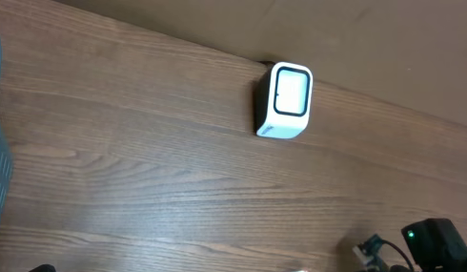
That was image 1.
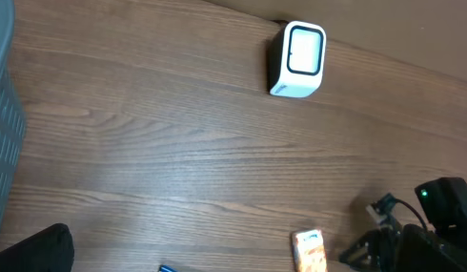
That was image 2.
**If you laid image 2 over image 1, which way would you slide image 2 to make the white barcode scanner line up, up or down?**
down

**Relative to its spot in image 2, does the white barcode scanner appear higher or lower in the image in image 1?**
lower

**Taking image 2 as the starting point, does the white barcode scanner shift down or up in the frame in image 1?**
down

